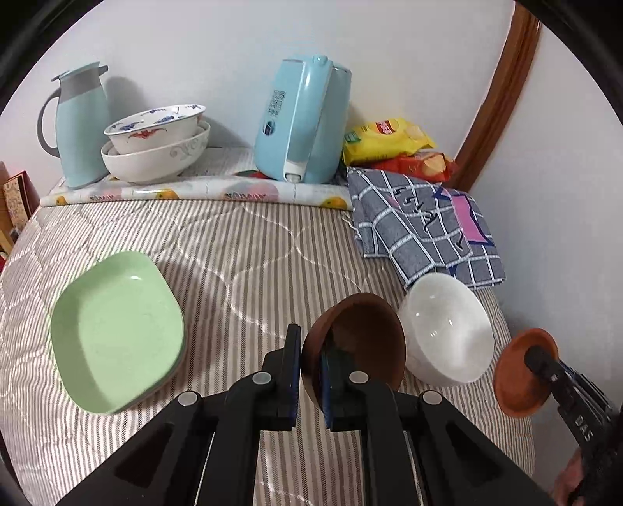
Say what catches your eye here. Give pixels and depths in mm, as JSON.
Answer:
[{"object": "dark brown bowl", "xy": [362, 338], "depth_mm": 135}]

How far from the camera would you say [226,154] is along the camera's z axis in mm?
403

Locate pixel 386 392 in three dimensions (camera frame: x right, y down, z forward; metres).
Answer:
(0.025, 0.039, 0.067)

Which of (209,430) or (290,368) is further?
(290,368)

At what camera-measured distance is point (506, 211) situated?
39.3 cm

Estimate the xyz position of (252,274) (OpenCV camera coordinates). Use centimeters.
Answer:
(-6.0, 0.3, 25.6)

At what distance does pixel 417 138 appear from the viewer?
351 millimetres

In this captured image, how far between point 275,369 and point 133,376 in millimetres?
169

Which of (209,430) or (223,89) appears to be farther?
(223,89)

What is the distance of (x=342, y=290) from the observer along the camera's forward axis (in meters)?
0.27

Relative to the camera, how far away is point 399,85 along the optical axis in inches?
13.83

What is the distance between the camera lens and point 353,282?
0.919ft

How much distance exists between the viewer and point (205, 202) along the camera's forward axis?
310 mm

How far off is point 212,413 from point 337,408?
0.04 metres

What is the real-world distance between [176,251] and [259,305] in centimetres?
12.3

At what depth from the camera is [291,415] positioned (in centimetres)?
6.3

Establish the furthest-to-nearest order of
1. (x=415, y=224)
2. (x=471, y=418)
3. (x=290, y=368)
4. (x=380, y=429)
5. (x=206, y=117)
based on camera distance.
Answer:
1. (x=206, y=117)
2. (x=415, y=224)
3. (x=471, y=418)
4. (x=290, y=368)
5. (x=380, y=429)

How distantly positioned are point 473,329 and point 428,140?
1.097 ft
